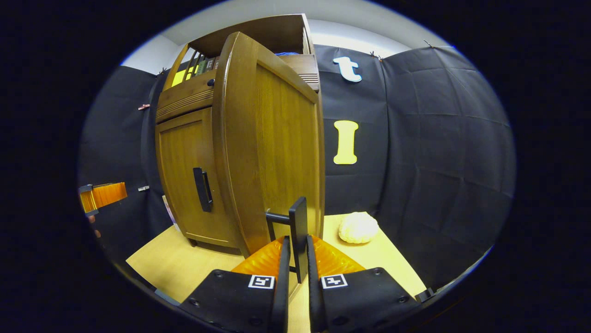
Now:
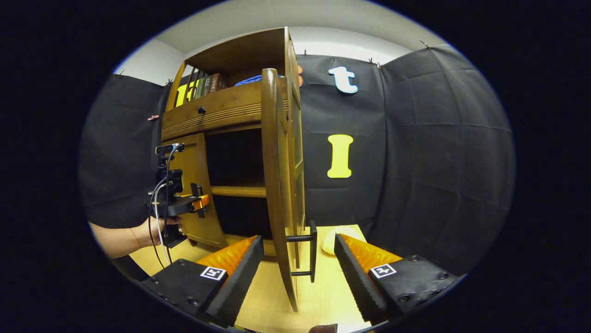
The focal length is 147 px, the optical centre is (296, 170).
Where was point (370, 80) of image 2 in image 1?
[373, 71]
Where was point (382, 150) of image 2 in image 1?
[385, 138]
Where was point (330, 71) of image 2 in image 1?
[335, 60]
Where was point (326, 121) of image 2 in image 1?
[332, 107]
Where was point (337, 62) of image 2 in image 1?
[341, 53]
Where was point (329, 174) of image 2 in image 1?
[336, 160]
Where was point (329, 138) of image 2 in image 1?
[335, 123]
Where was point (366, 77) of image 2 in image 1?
[369, 68]
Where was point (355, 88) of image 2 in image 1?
[359, 77]
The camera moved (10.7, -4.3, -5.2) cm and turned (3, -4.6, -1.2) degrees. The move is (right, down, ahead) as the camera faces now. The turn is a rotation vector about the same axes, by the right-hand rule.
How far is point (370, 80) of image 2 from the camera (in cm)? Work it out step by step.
Same point in image 1: (373, 71)
Lens distortion: too large to triangulate
Depth: about 83.2 cm
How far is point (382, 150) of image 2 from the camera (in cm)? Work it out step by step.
Same point in image 1: (385, 138)
Lens distortion: too large to triangulate
Depth: about 91.9 cm
